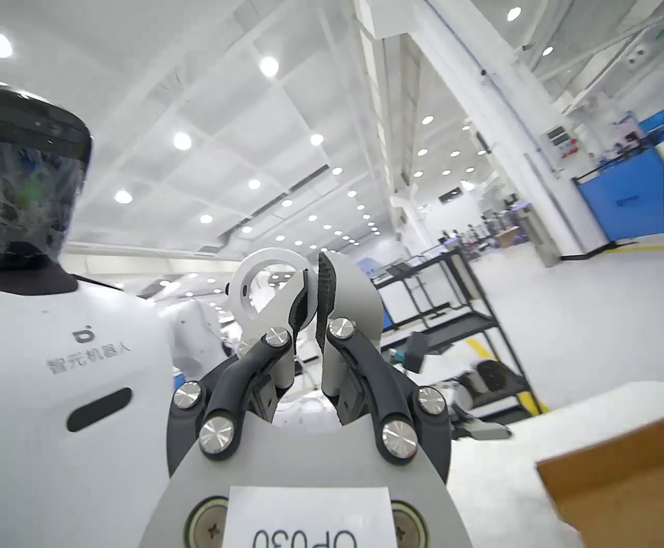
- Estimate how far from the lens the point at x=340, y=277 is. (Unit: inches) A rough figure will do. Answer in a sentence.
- The point at x=340, y=277 appears at a camera distance of 4 inches.
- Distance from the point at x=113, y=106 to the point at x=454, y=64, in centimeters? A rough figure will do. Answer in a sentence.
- Measured in 3D, the distance from the point at x=454, y=64 to the point at x=113, y=106 is 338 centimeters.
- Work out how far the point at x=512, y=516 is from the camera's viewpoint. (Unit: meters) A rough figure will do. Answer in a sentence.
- The distance from the camera to the point at x=512, y=516 is 0.35 meters.
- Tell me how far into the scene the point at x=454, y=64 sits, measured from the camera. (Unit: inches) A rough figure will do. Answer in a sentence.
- In this image, the depth of the point at x=454, y=64 is roughly 98 inches.
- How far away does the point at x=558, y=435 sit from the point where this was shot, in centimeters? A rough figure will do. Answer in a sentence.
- Looking through the camera, the point at x=558, y=435 is about 43 centimeters away.
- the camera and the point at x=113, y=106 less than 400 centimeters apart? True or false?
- true
